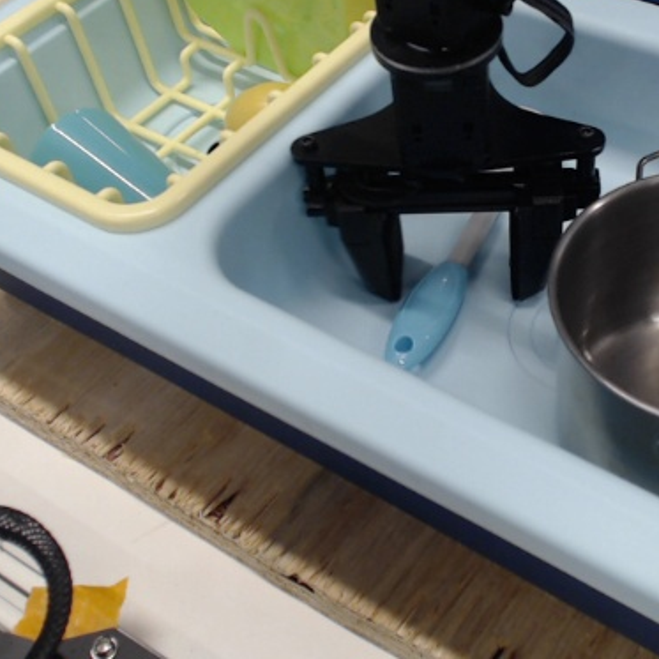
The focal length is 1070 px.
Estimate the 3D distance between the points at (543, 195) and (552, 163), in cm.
1.2
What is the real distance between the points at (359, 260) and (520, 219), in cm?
5.9
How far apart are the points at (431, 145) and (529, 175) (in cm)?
3.7
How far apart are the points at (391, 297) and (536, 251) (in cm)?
5.8
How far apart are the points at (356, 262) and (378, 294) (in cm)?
1.8
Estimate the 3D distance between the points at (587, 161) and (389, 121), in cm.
6.8
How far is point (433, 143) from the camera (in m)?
0.339
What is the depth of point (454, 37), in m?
0.306
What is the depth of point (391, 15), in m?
0.312
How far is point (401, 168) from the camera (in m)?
0.347
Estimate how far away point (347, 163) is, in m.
0.350
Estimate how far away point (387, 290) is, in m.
0.387
